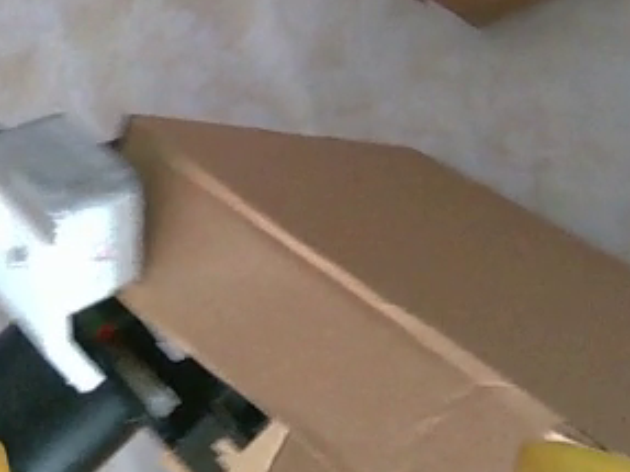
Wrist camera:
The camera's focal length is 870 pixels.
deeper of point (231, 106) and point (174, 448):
point (231, 106)
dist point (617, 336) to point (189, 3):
31.5 cm
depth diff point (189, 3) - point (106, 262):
23.9 cm
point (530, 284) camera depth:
24.5 cm
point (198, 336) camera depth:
22.3 cm
